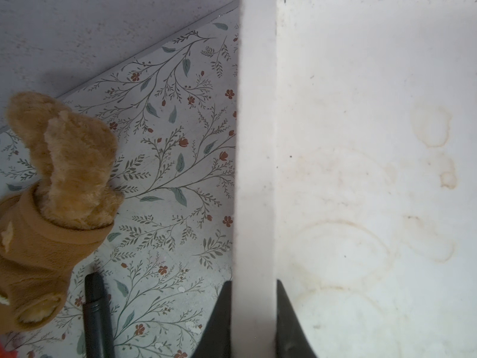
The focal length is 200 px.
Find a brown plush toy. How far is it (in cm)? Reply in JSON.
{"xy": [55, 220], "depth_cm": 24.5}
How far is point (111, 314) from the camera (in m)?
0.312
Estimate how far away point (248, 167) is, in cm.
7.6
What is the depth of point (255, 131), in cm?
7.8
